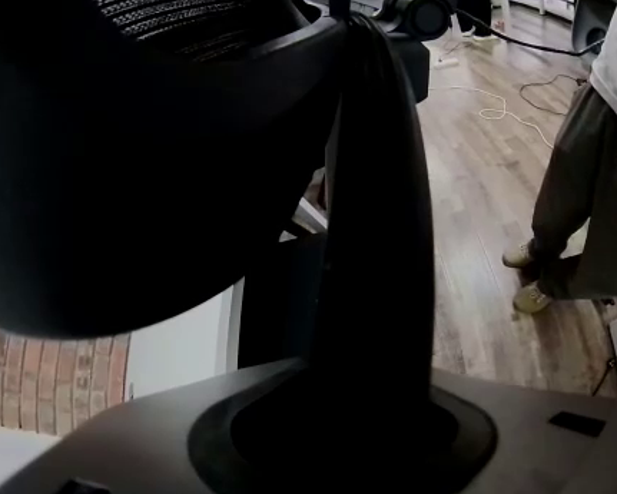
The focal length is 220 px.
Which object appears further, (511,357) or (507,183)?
(507,183)

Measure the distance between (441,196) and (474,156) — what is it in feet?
1.194

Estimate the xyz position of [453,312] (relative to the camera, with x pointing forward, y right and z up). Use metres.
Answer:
(0.811, 0.639, -0.300)

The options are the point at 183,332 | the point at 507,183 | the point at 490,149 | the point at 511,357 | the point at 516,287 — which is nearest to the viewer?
the point at 183,332

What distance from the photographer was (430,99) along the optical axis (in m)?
1.420

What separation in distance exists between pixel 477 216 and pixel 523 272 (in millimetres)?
363

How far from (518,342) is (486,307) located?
0.692 feet

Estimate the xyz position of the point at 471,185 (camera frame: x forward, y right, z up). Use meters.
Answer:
(0.973, 0.899, 0.352)

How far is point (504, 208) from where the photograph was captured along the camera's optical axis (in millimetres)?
819

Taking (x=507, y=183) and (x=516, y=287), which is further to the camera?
(x=507, y=183)

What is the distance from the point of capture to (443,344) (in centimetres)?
78.4

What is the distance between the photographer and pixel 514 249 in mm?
729

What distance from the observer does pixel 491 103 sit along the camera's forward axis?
3.483ft

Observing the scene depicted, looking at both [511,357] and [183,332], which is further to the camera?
[511,357]

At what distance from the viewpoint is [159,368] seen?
35.5 cm

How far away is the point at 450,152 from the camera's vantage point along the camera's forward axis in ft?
3.712

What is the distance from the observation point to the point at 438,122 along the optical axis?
1279 millimetres

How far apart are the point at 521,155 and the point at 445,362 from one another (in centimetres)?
123.1

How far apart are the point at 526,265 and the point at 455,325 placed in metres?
0.433

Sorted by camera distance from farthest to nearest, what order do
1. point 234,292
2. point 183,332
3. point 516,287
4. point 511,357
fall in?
point 516,287, point 511,357, point 234,292, point 183,332

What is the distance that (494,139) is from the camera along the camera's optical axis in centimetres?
96.9

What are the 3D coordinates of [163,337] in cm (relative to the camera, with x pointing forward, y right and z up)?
(38.3, -29.4, -17.8)

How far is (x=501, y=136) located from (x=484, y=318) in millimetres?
1138
